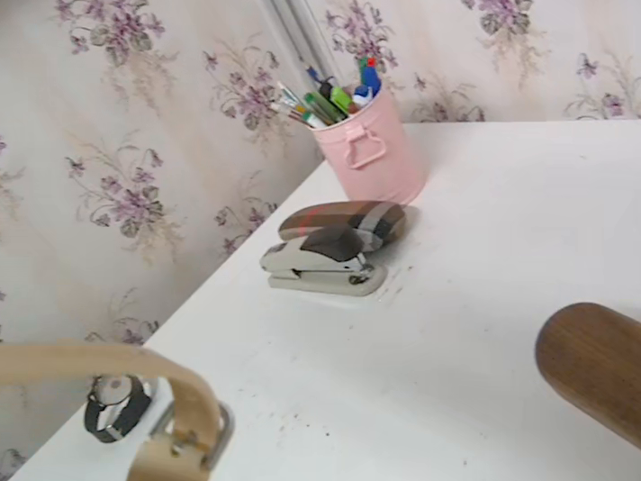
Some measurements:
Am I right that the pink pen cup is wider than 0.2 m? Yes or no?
no
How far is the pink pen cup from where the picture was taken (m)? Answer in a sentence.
The pink pen cup lies at roughly 0.62 m from the camera.
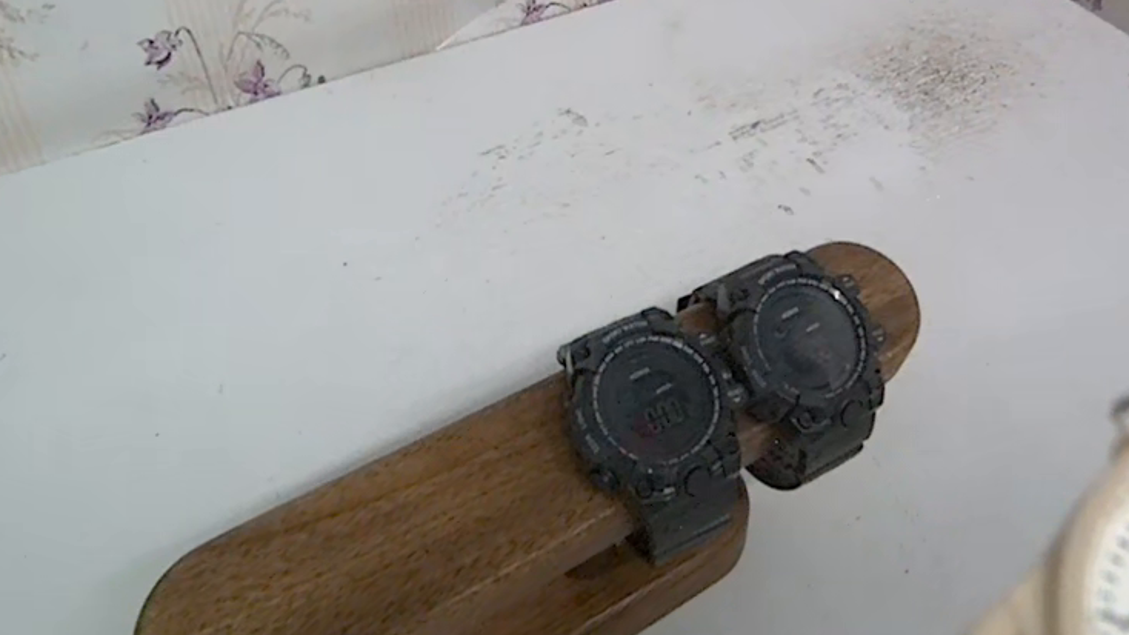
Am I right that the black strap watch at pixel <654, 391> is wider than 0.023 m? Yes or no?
yes
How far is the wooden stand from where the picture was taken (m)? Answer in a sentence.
The wooden stand lies at roughly 0.28 m from the camera.
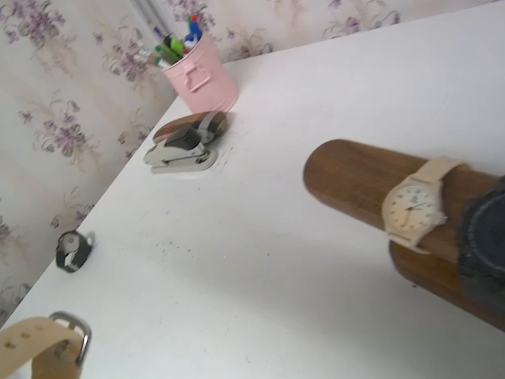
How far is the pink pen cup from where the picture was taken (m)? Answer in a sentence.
The pink pen cup lies at roughly 0.56 m from the camera.
